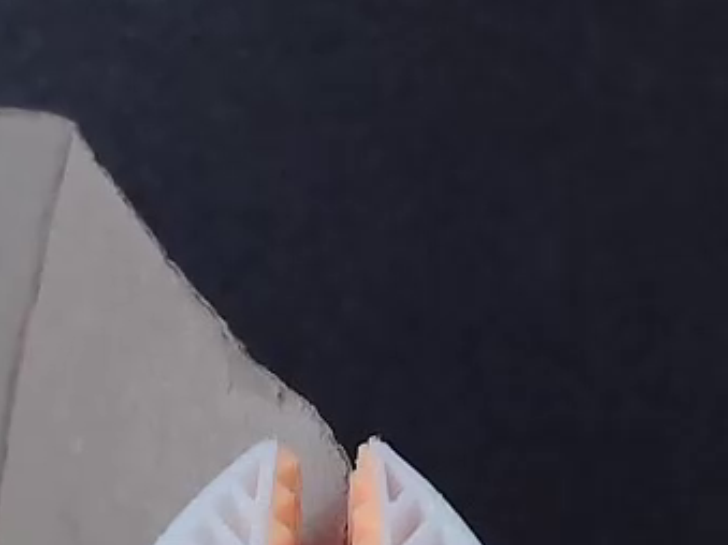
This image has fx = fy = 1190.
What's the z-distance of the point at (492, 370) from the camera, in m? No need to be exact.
about 0.31 m

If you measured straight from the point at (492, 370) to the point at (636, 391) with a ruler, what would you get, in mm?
about 38 mm

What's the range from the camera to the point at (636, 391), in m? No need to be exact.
about 0.30 m

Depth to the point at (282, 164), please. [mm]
about 347 mm

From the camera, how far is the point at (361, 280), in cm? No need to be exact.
about 32 cm

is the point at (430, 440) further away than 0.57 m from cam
no

